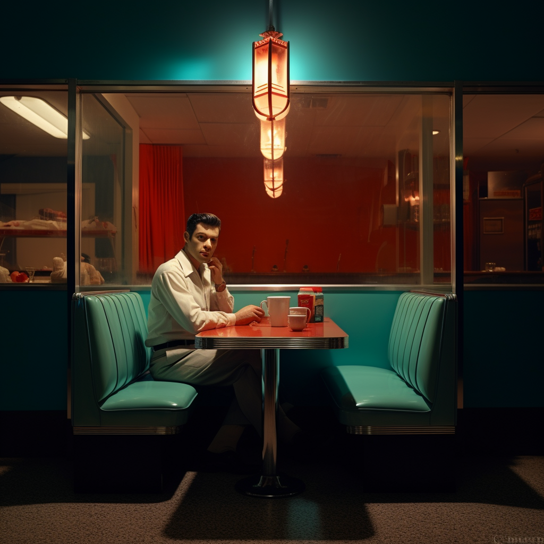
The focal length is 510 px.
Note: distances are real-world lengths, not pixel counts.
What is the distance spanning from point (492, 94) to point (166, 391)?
2641mm

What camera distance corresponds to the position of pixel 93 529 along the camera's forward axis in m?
2.06

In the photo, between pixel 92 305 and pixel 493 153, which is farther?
pixel 493 153

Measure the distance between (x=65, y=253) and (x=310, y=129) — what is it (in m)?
1.77

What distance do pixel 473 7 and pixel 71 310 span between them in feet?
9.61

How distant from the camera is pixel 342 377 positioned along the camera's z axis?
277 cm

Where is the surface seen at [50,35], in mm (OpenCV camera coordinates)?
(-1342, -1432, 3066)

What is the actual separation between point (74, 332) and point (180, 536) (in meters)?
1.03

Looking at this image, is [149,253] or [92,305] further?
[149,253]

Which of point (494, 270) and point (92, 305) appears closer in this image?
point (92, 305)

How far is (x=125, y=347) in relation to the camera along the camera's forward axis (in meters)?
2.66

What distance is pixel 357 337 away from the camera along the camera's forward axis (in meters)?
3.21

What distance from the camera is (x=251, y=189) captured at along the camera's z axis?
330cm

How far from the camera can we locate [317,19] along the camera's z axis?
3.11 m

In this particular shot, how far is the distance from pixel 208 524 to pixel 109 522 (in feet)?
1.39

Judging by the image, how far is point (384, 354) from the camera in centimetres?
322

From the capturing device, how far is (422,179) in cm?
333

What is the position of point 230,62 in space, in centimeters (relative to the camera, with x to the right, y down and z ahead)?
(-26, -129, 311)

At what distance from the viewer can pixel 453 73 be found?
10.2 feet

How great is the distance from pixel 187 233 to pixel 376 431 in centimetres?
149

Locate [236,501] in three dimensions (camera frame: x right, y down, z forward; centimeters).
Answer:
(-16, 104, 230)
